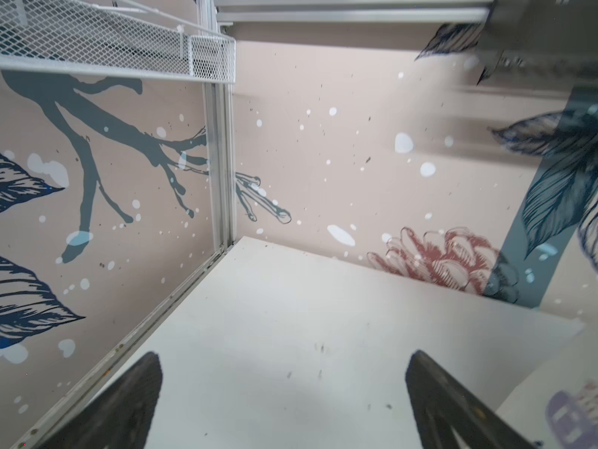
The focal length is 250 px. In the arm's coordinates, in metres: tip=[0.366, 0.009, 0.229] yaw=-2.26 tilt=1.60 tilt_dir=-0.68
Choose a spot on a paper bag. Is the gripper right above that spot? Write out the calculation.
Paper bag: pixel (581, 385)
Where the gripper would land: below the image
Error right in the image ~ 0.188 m
Error up in the image ~ 0.034 m
Image right, in the arm's axes = (cos(yaw), sin(yaw)) = (cos(-2.26), sin(-2.26)) = (-0.636, -0.772)
Image up, in the arm's axes = (-sin(yaw), cos(yaw)) = (0.772, -0.636)
Move = error right * image right + error up * image up = 0.188 * (-0.636, -0.772) + 0.034 * (0.772, -0.636) = (-0.093, -0.167) m
Target = tip + move = (0.366, 0.009) + (-0.093, -0.167) = (0.273, -0.158) m
Length of the move = sqrt((-0.093)**2 + (-0.167)**2) = 0.191 m
Lined up (within 0.02 m)? 0.191 >= 0.02, so no
